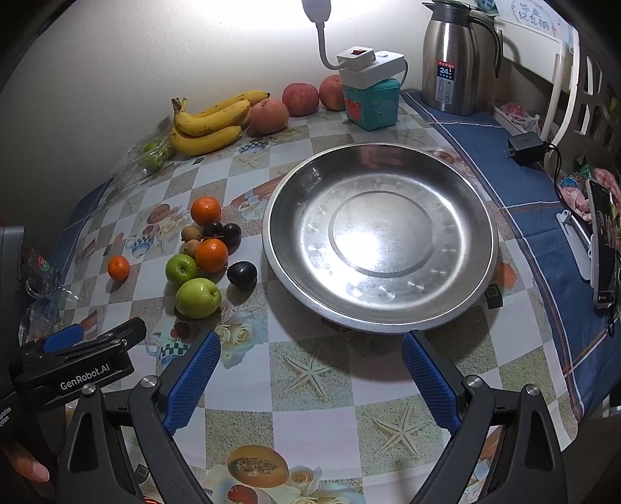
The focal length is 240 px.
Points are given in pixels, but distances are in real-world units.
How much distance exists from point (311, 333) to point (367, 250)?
0.319 ft

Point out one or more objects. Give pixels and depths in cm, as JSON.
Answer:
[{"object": "desk", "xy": [311, 427], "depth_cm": 15.8}]

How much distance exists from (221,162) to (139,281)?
235mm

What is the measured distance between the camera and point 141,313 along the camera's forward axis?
0.241 m

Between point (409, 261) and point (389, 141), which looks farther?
point (389, 141)

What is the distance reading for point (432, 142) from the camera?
0.305 metres

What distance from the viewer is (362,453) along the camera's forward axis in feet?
0.456

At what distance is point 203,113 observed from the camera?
0.380m

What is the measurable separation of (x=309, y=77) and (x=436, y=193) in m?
0.392

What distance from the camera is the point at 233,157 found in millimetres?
362

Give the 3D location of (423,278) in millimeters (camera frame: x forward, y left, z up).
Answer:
(205, -107, -11)

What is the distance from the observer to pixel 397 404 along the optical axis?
0.509 feet

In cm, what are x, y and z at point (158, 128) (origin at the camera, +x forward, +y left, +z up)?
(44.8, 39.0, 36.0)

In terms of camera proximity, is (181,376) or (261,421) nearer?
(181,376)

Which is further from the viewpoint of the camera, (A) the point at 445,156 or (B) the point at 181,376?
(A) the point at 445,156

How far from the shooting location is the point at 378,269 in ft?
0.718

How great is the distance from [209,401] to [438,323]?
0.675ft

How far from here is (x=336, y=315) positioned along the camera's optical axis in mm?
170
